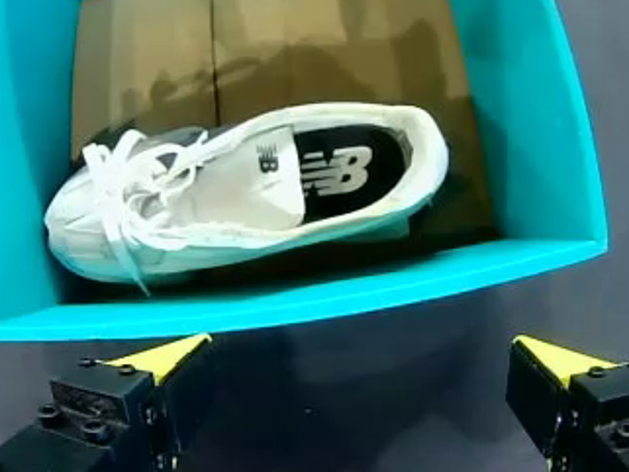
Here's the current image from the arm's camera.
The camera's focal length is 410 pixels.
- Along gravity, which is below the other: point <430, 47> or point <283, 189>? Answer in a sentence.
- Point <430, 47> is lower.
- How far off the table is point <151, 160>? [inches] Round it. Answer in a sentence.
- It's 3 inches up.
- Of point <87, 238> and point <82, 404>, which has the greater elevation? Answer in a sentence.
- It's point <82, 404>.
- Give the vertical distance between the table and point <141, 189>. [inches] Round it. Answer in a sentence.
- Its height is 3 inches.
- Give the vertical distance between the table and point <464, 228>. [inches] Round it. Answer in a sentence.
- It's 0 inches up.
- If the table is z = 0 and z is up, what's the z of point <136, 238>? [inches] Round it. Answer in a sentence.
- Its height is 4 inches.
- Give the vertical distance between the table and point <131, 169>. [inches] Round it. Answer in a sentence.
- Its height is 3 inches.
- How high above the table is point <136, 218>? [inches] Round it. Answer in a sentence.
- It's 4 inches up.
